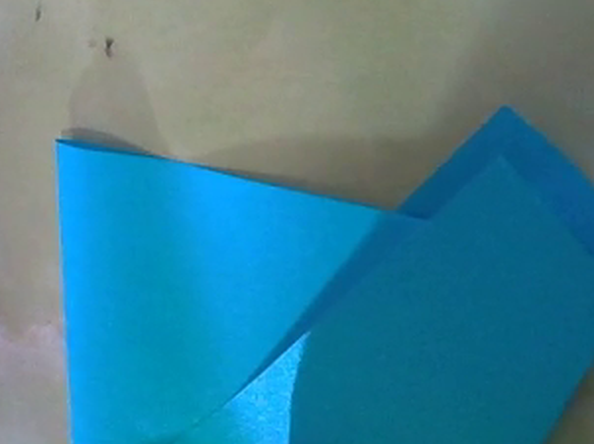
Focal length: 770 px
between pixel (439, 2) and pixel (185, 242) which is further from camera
pixel (185, 242)

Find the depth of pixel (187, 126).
approx. 94 mm

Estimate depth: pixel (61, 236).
approx. 115 mm

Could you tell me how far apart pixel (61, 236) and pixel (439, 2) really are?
approx. 70 mm

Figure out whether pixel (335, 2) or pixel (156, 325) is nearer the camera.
pixel (335, 2)

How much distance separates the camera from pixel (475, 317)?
approx. 72 mm

